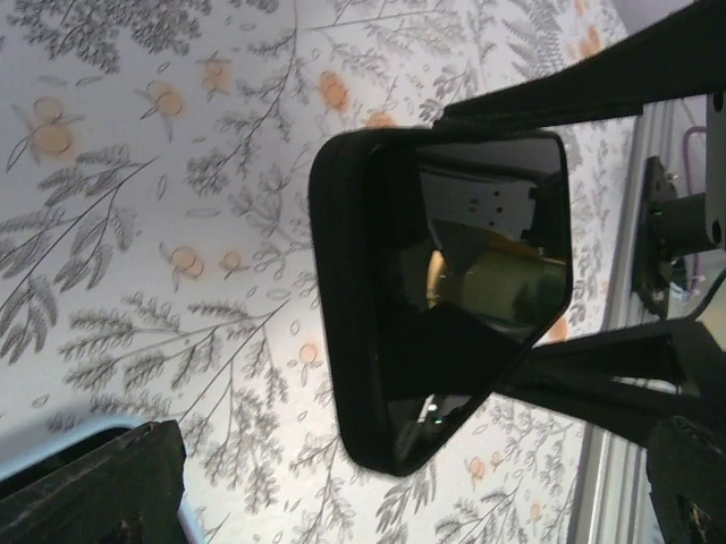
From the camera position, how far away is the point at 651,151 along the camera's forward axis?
0.578 m

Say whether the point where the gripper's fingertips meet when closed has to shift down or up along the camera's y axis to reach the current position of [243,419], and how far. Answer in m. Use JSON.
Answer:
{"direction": "down", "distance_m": 0.027}

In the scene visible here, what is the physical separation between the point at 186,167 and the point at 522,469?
0.889ft

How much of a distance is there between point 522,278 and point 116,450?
12.3 centimetres

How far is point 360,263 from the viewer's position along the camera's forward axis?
0.302 feet

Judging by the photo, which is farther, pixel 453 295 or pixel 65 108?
pixel 65 108

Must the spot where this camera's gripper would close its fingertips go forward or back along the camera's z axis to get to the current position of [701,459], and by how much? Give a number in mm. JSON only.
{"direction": "back", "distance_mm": 22}

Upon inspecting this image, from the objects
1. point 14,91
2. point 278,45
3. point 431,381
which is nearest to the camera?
point 431,381

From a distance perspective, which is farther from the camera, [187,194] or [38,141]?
[187,194]

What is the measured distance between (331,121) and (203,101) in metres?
0.069

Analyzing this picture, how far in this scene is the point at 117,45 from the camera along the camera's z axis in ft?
0.663

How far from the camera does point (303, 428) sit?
8.79 inches

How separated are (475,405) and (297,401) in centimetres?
11.4

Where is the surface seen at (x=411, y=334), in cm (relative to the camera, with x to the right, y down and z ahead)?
(1.1, 1.4, 10.6)

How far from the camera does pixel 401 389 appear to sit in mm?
102

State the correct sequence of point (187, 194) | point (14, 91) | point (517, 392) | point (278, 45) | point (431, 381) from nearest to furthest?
point (431, 381) → point (517, 392) → point (14, 91) → point (187, 194) → point (278, 45)

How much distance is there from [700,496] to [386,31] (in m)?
0.300

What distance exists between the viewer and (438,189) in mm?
116

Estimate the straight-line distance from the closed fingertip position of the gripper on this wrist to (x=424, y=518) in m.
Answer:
0.191

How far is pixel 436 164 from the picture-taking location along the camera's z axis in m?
0.116

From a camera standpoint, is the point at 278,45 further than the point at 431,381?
Yes

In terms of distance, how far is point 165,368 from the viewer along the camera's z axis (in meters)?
0.192

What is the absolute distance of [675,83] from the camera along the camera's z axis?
9.3cm

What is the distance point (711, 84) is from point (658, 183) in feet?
1.778

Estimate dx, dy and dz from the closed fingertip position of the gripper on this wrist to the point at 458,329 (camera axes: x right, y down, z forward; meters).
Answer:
(0.015, -0.020, 0.028)

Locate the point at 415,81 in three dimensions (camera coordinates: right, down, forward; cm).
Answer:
(3.5, -12.4, 31.7)

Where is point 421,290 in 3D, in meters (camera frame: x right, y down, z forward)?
(0.013, 0.004, 0.110)
